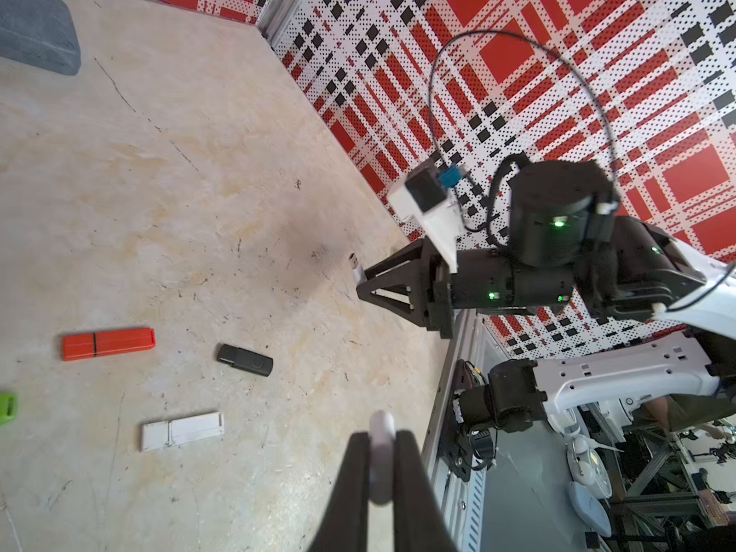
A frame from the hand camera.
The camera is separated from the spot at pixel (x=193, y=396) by 28.2cm.
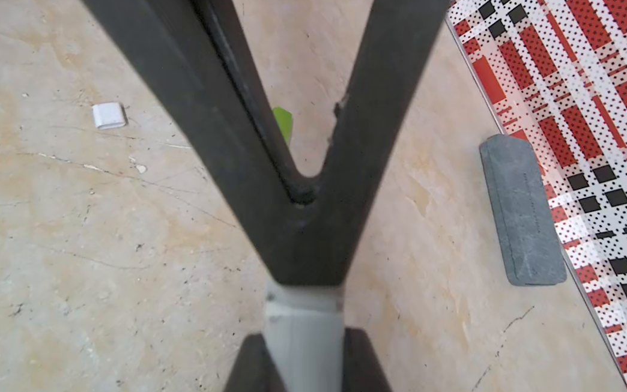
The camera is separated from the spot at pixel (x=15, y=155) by 25.5cm.
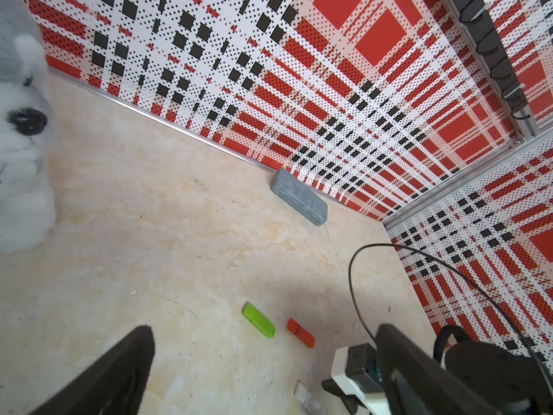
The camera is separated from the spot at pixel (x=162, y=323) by 27.7cm.
